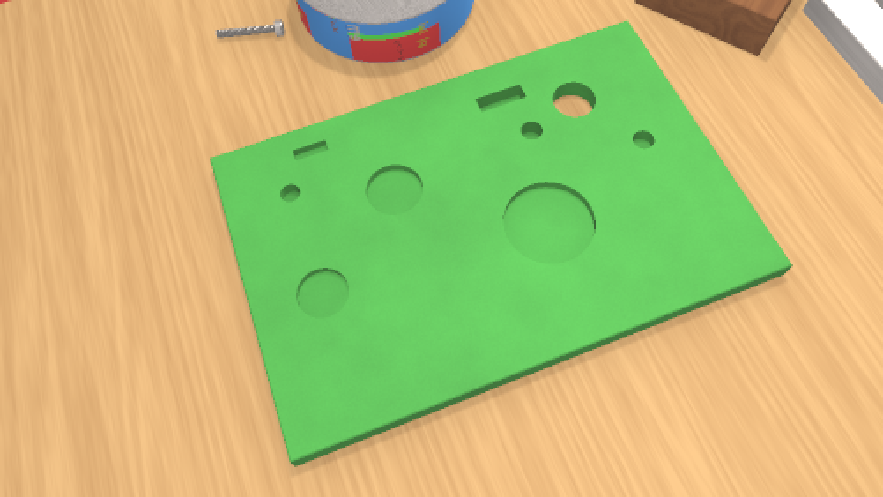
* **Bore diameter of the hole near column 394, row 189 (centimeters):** 2.3
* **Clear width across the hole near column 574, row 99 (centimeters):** 1.8
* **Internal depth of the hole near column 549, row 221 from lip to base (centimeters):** 0.4
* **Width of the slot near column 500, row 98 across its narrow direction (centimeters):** 0.7
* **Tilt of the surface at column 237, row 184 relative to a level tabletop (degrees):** 0
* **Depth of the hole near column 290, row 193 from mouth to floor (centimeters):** 0.6
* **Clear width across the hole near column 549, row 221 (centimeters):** 3.6
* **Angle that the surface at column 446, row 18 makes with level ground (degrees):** 90
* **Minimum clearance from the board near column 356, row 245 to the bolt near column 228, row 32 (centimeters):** 5.9
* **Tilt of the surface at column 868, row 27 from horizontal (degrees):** 1
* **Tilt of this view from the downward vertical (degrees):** 25
